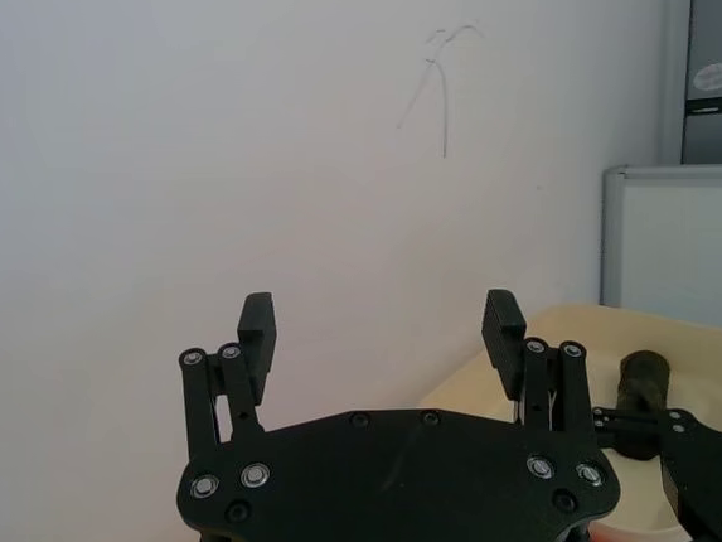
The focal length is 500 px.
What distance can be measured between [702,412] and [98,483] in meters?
0.586

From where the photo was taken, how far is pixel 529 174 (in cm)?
68.8

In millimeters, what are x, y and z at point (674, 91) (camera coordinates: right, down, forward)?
(604, -346, 927)

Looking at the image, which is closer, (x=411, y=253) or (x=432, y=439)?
(x=432, y=439)

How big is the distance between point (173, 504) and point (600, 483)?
16.14 inches

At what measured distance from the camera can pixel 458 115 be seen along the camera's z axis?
1.886 feet

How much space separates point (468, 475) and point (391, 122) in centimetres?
45.5

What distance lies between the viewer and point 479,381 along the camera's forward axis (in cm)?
57.8

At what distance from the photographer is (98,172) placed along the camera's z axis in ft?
1.132

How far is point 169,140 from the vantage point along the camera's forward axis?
1.220 feet

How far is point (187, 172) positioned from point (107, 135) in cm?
5.9

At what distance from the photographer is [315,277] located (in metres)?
0.477

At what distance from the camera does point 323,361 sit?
498 mm

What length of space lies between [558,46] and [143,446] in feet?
2.324

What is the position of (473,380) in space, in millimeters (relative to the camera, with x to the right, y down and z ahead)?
(129, 126, 570)

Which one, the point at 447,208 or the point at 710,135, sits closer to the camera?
the point at 447,208

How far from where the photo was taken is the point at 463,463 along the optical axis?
0.102 m

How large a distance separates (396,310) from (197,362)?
1.358 feet

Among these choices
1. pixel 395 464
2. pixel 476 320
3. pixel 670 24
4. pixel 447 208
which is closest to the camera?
pixel 395 464

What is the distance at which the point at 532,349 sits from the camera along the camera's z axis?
150 millimetres

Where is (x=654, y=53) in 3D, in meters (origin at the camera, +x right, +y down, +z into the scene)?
(0.548, -0.406, 0.898)

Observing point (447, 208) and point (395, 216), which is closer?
point (395, 216)

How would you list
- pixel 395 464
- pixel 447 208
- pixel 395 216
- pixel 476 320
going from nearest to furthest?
1. pixel 395 464
2. pixel 395 216
3. pixel 447 208
4. pixel 476 320
